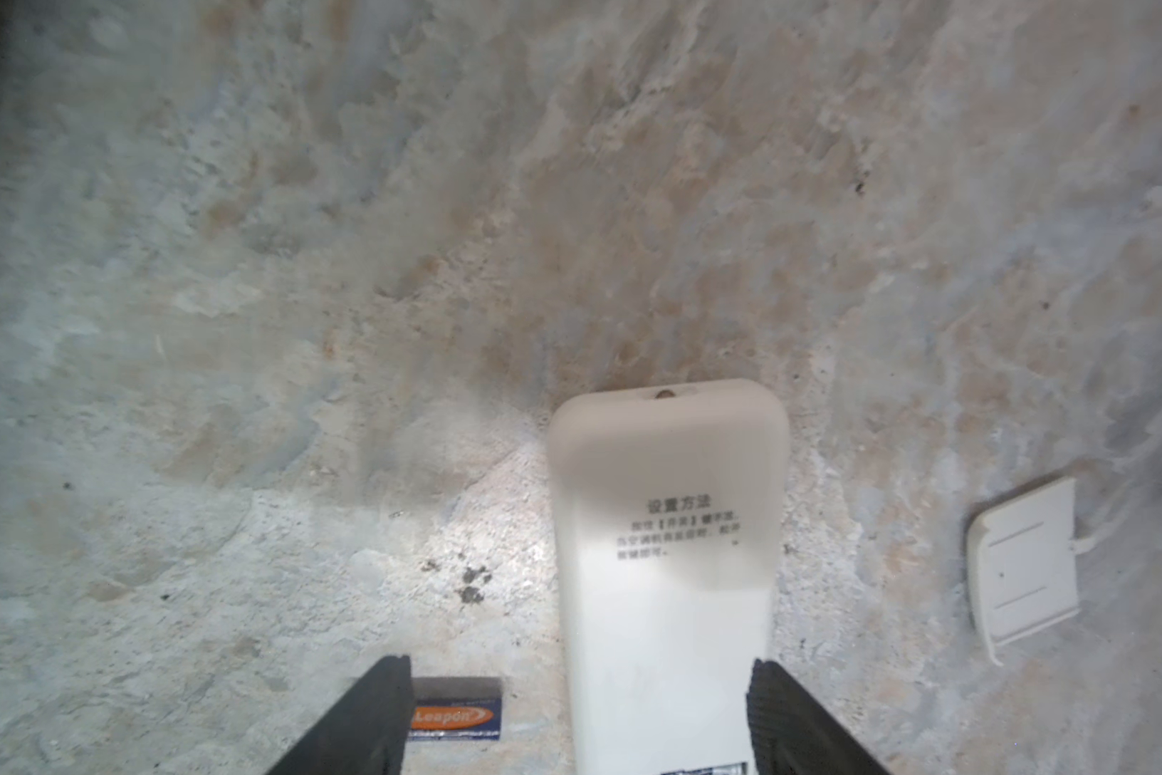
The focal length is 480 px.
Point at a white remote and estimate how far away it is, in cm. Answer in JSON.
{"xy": [661, 601], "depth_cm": 11.6}
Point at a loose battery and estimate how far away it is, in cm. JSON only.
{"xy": [456, 714], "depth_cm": 13.3}
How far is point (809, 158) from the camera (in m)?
0.104
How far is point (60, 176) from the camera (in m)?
0.091
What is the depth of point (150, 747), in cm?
13.3
